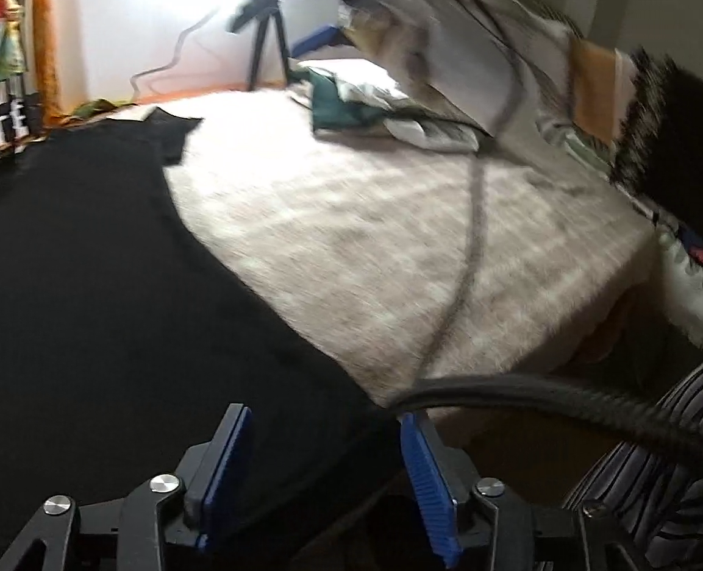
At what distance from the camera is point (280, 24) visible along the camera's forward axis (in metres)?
0.508

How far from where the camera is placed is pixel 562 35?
161mm

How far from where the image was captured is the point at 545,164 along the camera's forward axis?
56.5cm

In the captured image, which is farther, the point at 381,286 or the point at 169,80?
the point at 169,80

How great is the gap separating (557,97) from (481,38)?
0.057 m

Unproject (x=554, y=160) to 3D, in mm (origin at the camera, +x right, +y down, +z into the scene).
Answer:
(385, -239, 605)

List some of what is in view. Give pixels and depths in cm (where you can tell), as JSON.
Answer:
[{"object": "grey cable", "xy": [471, 234]}, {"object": "black T-shirt", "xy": [75, 308], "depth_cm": 18.3}, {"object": "checked beige blanket", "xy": [380, 234], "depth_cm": 29.2}]

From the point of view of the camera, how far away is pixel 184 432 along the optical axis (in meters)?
0.149

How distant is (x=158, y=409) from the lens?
6.07 inches

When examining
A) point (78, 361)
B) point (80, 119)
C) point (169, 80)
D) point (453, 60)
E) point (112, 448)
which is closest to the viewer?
point (112, 448)

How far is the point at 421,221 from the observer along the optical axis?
0.319 metres

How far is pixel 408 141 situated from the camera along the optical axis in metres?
0.441

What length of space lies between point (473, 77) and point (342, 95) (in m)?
0.245

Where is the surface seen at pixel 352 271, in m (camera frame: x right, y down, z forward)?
(0.000, -0.009, 0.254)

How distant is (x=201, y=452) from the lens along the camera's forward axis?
0.084 metres

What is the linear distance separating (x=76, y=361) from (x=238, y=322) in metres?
0.097

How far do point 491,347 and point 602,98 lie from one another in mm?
177

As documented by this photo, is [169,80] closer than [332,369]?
No
